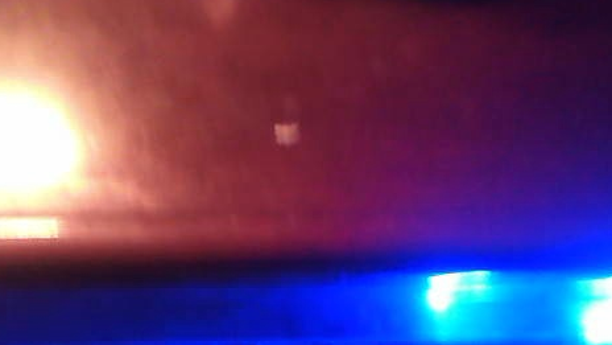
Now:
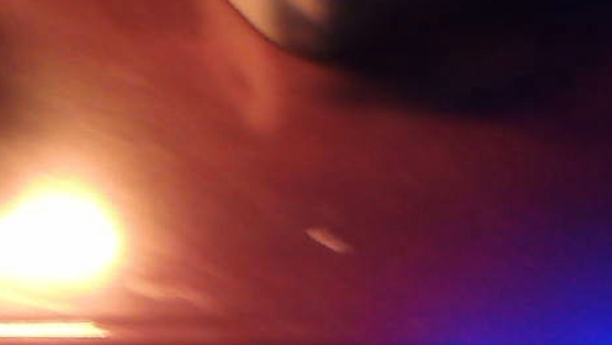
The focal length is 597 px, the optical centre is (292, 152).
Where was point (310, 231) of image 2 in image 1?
[277, 124]
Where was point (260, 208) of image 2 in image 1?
[223, 100]
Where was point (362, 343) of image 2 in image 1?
[332, 236]
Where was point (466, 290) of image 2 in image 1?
[439, 181]
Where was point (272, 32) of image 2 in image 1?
out of view
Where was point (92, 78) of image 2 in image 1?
out of view
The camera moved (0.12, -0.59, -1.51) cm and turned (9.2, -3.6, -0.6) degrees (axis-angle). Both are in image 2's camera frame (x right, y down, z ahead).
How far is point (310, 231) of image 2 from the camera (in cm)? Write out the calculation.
In image 1: (277, 124)
Lens distortion: small
Without the rotation = (277, 124) rotated by (-9.2, 3.6, 0.6) degrees = (314, 220)
Parallax in y = 220 - 231 = -11 px
Pixels from centre = 220 - 152 = 68 px
Depth = (focal length * move down - pixels from centre * move ahead) / parallax = (597 * (-0.59) - 68 * (-1.51)) / (-11) = (-352.23 - (-102.68)) / (-11) = -249.55 / (-11) = 22.7 cm
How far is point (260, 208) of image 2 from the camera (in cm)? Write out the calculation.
In image 1: (223, 100)
Lens distortion: small
Without the rotation = (223, 100) rotated by (-9.2, 3.6, 0.6) degrees = (261, 196)
Parallax in y = 196 - 208 = -12 px
Pixels from centre = 196 - 152 = 44 px
Depth = (focal length * move down - pixels from centre * move ahead) / parallax = (597 * (-0.59) - 44 * (-1.51)) / (-12) = (-352.23 - (-66.44)) / (-12) = -285.79 / (-12) = 23.8 cm
